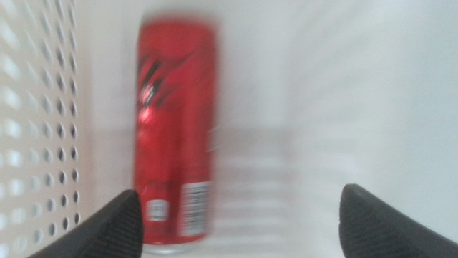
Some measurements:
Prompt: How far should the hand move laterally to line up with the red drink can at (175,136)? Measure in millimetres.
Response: left 37 millimetres

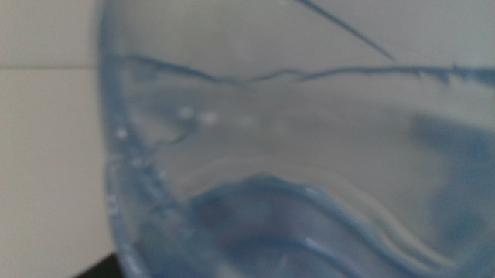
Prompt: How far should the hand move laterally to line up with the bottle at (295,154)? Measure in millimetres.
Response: right 21 millimetres

